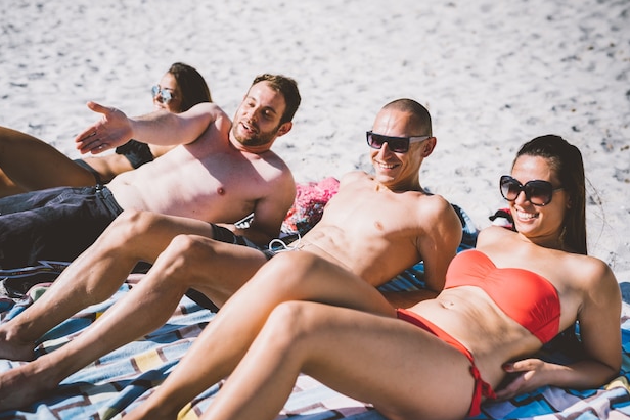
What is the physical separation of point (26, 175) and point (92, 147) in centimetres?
117

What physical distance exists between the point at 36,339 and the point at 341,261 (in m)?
1.47

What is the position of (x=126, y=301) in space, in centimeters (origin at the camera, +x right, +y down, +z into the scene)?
(-76, 37, 236)

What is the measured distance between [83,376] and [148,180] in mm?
1481

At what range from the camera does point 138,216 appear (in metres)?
2.74

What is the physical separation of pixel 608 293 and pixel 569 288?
0.15 m

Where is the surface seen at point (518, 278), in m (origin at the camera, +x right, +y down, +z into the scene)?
(0.85, 0.29, 2.44)

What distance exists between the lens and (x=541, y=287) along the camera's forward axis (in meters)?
2.39

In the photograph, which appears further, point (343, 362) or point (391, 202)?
point (391, 202)

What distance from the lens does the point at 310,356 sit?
1.87 m

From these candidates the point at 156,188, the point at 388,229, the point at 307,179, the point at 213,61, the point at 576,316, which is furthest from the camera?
the point at 213,61

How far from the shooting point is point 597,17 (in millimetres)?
8242

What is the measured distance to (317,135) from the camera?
6.07 metres

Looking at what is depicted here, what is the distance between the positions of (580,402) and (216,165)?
2.37 meters

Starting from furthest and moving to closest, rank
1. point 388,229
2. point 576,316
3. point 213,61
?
point 213,61 > point 388,229 > point 576,316

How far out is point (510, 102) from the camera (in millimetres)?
6628

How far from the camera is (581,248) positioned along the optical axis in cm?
269

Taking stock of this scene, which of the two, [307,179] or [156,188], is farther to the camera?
[307,179]

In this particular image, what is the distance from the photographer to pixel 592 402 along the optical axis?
2.47 metres

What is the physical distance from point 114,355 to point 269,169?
1452 millimetres

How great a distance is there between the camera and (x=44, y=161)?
394 centimetres

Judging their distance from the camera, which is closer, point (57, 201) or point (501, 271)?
point (501, 271)

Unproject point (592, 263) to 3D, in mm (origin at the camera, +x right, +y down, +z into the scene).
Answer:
(1175, 225, 2478)
